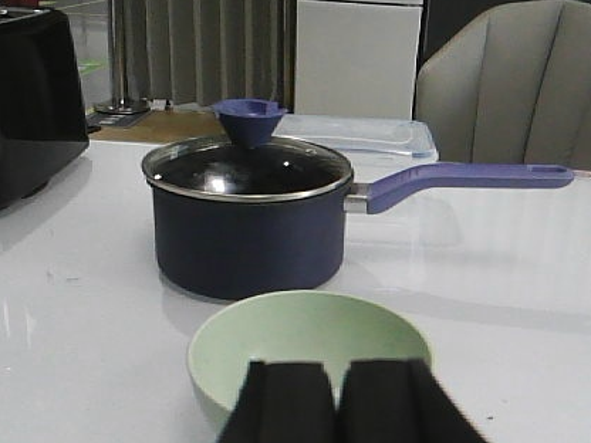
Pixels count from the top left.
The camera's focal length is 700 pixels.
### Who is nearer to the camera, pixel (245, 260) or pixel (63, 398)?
pixel (63, 398)

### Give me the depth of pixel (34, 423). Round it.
42 cm

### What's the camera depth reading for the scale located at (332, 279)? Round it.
can't see any scale

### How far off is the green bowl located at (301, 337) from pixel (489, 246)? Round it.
29 cm

